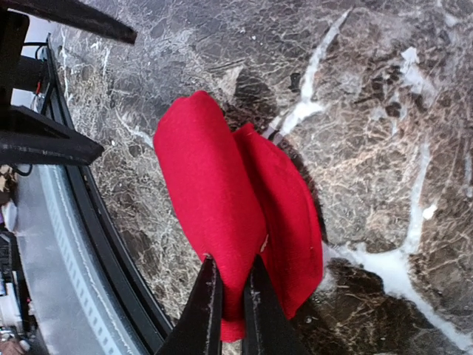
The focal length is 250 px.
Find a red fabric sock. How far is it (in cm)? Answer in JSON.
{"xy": [240, 195], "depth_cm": 7.8}
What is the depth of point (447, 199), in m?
0.06
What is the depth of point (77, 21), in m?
0.06
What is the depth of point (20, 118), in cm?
9.2
